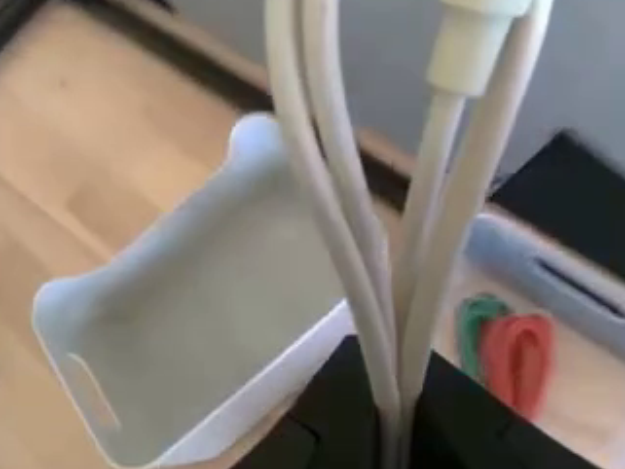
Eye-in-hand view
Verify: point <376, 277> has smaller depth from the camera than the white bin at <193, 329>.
Yes.
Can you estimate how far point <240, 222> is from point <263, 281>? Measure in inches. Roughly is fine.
2 in.
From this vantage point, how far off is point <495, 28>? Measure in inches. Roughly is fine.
3 in.
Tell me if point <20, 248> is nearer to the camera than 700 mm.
Yes.
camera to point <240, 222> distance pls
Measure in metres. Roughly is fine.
0.46 m.
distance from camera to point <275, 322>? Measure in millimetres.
425 mm.
